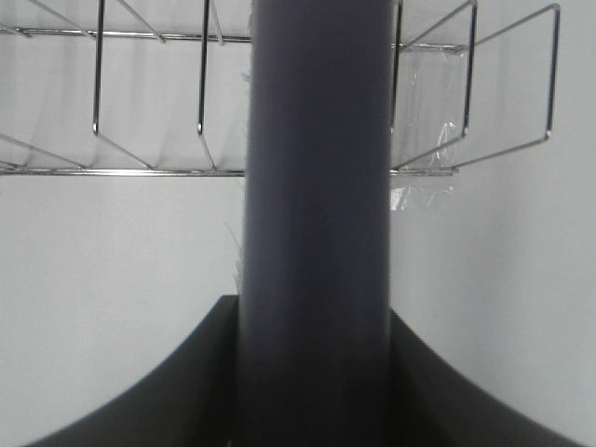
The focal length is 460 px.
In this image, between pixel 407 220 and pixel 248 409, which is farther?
pixel 407 220

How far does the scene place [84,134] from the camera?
274 mm

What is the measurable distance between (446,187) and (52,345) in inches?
10.09

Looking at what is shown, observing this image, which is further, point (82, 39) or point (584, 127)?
point (584, 127)

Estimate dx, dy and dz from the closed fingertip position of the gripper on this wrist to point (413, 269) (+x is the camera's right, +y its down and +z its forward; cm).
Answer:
(7.3, 0.8, 17.5)

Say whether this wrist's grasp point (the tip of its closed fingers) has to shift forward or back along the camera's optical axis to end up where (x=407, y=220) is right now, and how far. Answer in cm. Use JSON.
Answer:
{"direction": "forward", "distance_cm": 17.4}

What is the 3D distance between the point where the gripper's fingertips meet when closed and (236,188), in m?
0.174

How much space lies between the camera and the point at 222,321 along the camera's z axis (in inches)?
3.90

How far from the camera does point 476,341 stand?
0.301 meters

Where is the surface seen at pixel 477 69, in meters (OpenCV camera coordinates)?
(0.112, -0.087, 0.294)

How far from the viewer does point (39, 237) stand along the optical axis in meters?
0.273

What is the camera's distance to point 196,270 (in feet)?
0.930

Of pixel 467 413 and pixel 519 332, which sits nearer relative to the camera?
pixel 467 413

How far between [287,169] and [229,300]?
0.147ft

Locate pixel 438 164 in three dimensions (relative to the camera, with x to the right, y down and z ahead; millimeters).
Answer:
(88, -27, 295)

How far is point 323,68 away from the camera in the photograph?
0.080 metres

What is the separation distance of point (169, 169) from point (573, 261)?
0.262 metres

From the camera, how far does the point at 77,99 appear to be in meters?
0.273

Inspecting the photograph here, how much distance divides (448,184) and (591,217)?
0.097 metres

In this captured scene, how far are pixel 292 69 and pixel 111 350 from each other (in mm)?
252

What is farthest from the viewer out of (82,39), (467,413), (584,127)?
(584,127)

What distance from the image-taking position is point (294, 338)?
0.263 feet

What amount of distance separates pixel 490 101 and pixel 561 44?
58 millimetres

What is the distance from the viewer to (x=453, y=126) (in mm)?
295

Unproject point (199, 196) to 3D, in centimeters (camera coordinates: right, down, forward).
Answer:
(-6.0, -0.7, 28.3)

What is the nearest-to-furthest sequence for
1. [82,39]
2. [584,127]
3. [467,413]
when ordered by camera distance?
[467,413]
[82,39]
[584,127]

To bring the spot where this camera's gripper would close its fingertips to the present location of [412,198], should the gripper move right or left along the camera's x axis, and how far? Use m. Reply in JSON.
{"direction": "right", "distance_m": 0.072}
